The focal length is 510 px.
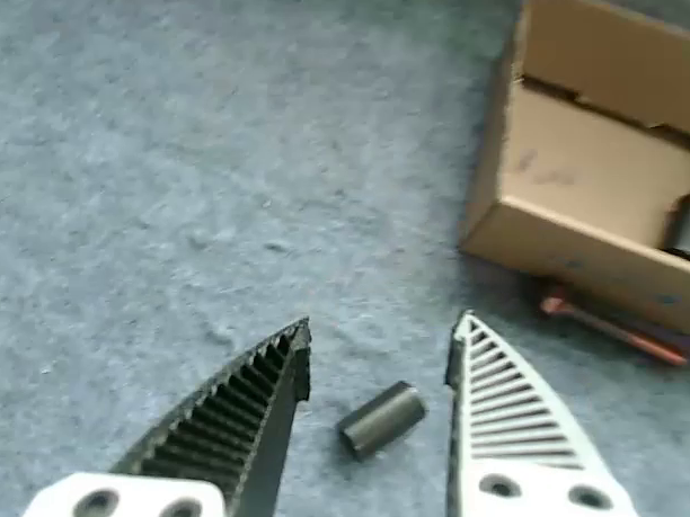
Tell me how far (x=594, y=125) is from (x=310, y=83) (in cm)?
17.0

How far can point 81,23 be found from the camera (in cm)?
28.5

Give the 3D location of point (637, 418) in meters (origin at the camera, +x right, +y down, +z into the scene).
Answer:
(0.132, 0.072, 0.232)

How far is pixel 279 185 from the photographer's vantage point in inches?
10.16

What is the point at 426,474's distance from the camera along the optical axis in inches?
8.19

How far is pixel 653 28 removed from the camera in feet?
0.904

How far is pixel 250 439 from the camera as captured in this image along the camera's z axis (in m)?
0.093

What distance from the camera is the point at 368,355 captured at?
0.742 feet

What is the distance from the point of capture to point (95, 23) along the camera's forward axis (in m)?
0.287

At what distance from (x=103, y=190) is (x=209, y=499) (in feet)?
0.675

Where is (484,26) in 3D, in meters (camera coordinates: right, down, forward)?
(0.091, -0.152, 0.336)

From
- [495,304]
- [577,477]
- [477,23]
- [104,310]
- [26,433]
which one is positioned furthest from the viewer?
[477,23]

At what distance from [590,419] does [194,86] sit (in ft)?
0.846

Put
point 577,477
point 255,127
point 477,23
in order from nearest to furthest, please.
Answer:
point 577,477 < point 255,127 < point 477,23

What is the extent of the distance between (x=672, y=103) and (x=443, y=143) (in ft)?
0.449

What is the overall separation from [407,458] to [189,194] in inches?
6.19

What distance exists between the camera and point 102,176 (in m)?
0.246

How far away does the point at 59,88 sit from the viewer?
0.264 m

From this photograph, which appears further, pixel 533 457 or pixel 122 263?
pixel 122 263

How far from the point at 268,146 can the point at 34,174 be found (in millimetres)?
112

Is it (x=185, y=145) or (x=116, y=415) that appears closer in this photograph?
(x=116, y=415)

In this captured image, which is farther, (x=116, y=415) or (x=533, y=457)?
(x=116, y=415)

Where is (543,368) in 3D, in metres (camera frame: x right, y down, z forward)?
(0.091, 0.051, 0.236)
